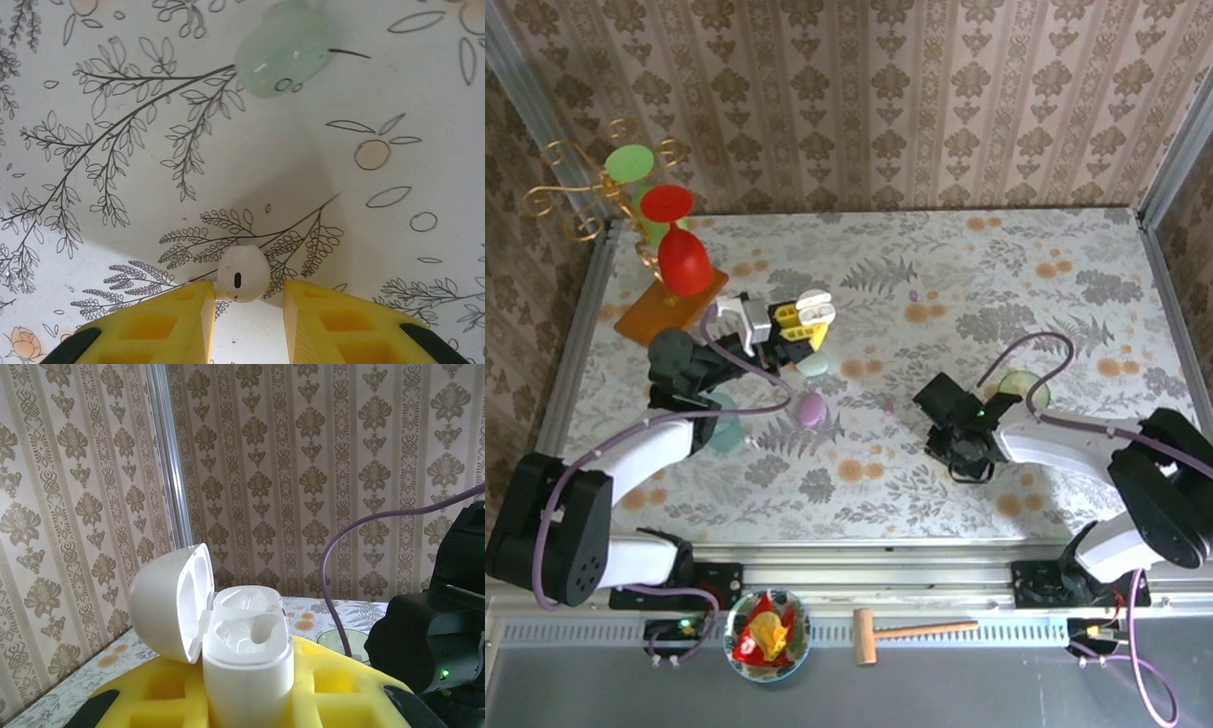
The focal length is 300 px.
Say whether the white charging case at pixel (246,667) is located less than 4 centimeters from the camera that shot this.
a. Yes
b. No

b. No

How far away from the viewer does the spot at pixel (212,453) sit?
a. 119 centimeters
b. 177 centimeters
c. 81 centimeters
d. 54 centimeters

c. 81 centimeters

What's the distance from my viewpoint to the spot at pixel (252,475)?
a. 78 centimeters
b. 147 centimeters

a. 78 centimeters

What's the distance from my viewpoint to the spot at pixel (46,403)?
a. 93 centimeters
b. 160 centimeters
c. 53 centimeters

c. 53 centimeters

